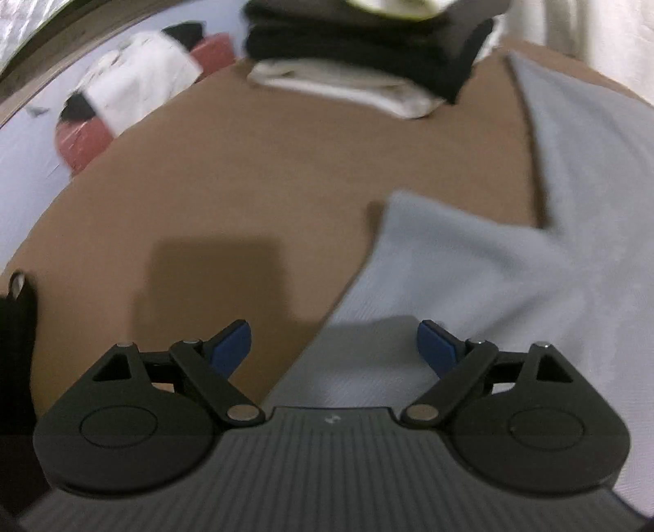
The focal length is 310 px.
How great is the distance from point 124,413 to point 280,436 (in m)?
0.04

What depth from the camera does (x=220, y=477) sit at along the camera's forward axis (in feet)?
0.14

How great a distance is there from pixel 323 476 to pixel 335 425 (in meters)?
0.01

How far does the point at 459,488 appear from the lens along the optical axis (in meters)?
0.04

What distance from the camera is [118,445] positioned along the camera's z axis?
44mm

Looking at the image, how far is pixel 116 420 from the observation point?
51 mm

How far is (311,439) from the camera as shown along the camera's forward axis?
0.184 feet

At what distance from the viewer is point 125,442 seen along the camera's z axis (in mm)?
46

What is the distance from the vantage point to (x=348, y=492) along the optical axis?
0.139 ft

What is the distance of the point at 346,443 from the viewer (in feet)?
0.18

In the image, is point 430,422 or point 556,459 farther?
point 430,422

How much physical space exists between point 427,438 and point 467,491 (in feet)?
0.05

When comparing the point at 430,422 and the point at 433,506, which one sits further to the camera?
the point at 430,422

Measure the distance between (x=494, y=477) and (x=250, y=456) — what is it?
0.05 m

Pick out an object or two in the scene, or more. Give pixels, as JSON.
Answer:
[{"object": "brown table", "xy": [245, 184]}]

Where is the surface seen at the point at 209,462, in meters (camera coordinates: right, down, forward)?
(-0.023, 0.037, 0.047)

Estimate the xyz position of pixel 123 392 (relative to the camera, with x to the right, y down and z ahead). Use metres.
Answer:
(-0.054, 0.032, 0.061)
